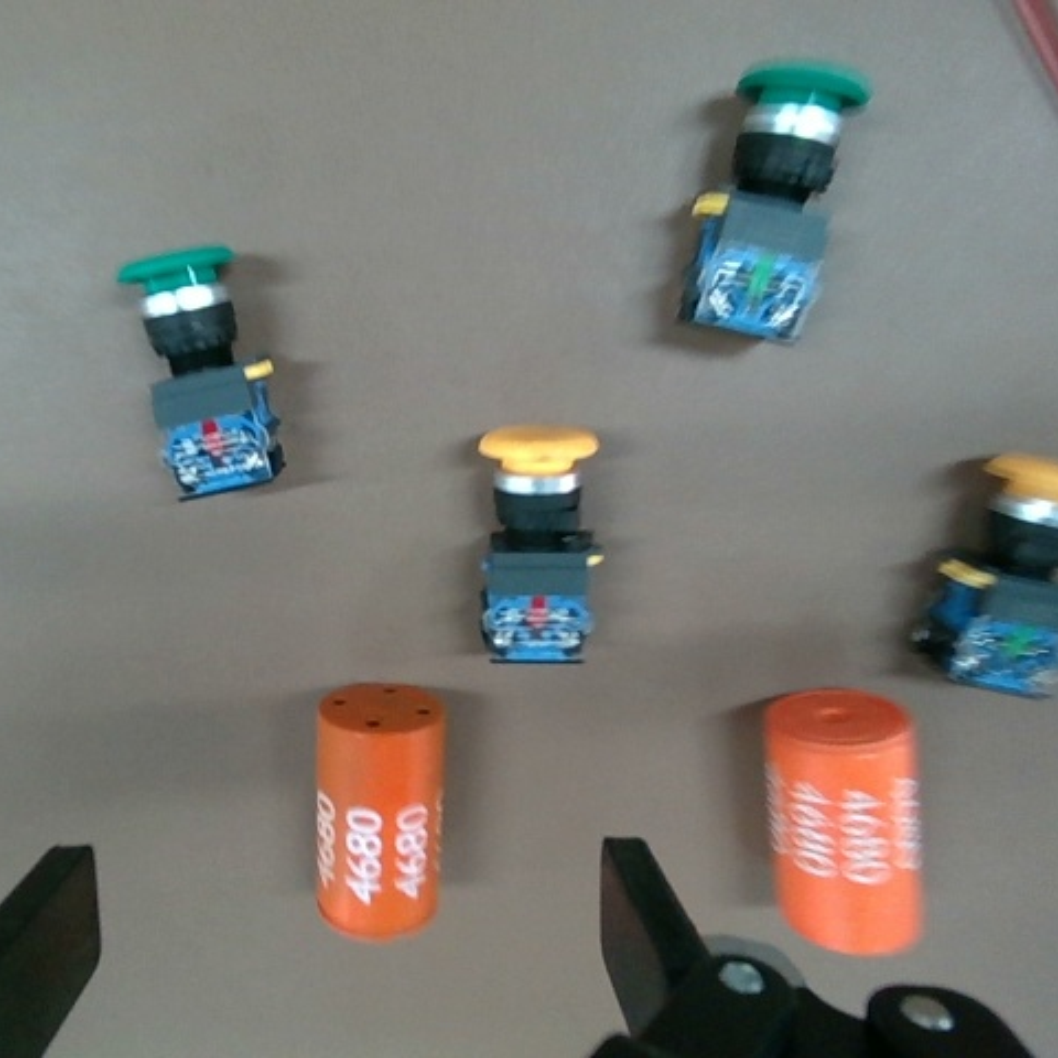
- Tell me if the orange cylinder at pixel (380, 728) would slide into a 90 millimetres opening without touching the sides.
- yes
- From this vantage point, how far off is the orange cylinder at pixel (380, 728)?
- 11.4 inches
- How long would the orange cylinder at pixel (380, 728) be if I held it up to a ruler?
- 3.5 inches
